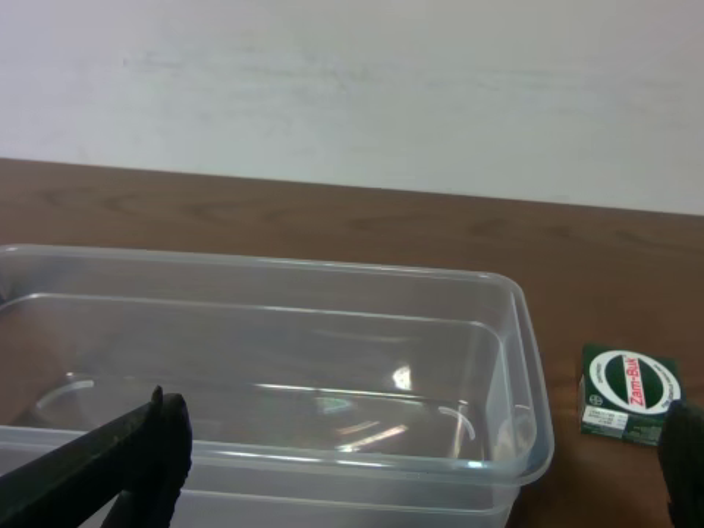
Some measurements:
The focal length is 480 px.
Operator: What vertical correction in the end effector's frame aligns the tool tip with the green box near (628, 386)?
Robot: 4.9 in down
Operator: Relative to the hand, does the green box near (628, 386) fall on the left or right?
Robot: right
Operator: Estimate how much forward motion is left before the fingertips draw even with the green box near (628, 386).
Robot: 6.7 in
